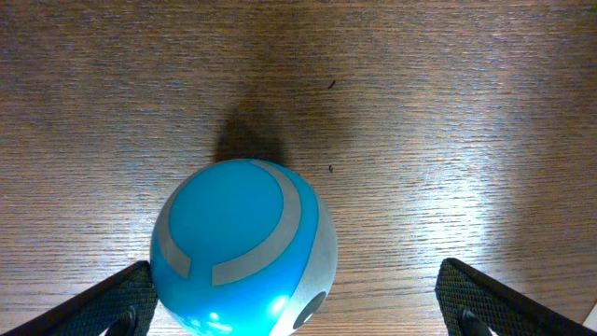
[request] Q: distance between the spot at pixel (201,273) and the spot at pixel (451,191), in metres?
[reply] 0.11 m
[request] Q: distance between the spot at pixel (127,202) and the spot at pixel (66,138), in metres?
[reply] 0.03 m
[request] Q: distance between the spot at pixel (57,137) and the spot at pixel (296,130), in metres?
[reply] 0.10 m
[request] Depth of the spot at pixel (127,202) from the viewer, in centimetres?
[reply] 13 cm
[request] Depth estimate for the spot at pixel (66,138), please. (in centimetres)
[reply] 12 cm
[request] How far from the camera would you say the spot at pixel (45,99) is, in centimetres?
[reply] 11 cm
